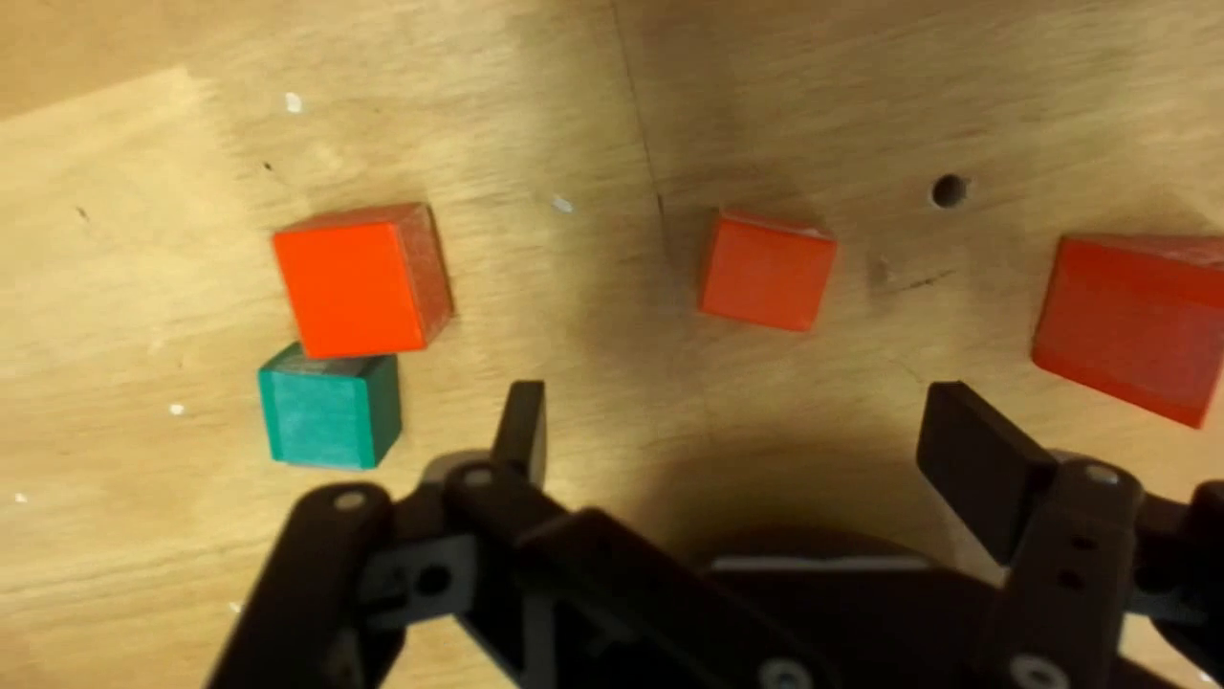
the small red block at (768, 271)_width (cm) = 3.4
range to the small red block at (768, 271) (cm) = 19.2
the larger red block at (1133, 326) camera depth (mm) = 183
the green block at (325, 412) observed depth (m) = 0.213
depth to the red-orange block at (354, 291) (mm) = 194
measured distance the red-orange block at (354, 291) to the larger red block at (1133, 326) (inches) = 8.2
